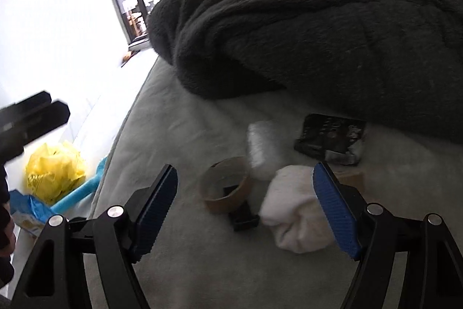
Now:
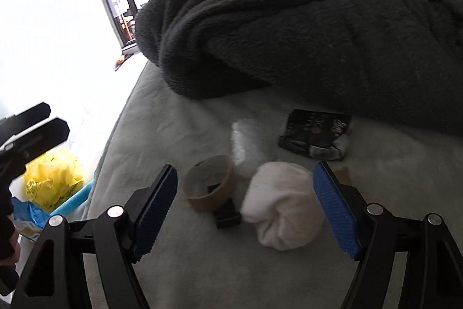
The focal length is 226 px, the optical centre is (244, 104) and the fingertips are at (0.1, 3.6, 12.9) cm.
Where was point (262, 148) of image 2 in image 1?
[279, 151]
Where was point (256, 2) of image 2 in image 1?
[274, 5]
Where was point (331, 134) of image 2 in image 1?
[346, 139]
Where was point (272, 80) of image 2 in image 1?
[289, 83]
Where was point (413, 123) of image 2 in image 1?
[425, 131]
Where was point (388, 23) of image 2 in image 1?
[404, 32]
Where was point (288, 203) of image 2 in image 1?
[311, 207]
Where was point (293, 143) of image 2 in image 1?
[309, 147]
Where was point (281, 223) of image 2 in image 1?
[303, 226]
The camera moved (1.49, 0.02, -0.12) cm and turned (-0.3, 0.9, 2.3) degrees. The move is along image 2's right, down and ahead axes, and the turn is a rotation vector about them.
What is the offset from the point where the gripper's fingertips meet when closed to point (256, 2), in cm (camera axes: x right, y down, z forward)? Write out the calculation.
Same point in image 1: (274, 5)
Lens distortion: too large to triangulate
Depth by eye ≈ 24.6 cm
Right of the camera ≈ 1.3 cm
Down from the camera ≈ -12.0 cm
Offset = (right, down, depth) − fingertips = (1.3, -12.0, 24.6) − (0.1, 3.6, 12.9) = (1.2, -15.6, 11.7) cm
Would closing now pinch that exact spot? no
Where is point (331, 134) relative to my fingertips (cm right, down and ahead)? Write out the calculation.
Same point in image 1: (346, 139)
Lens distortion: too large to triangulate
Depth by eye ≈ 21.5 cm
Right of the camera ≈ 8.7 cm
Down from the camera ≈ 3.0 cm
Offset = (right, down, depth) − fingertips = (8.7, 3.0, 21.5) − (0.1, 3.6, 12.9) = (8.6, -0.6, 8.6) cm
Would closing now pinch that exact spot? no
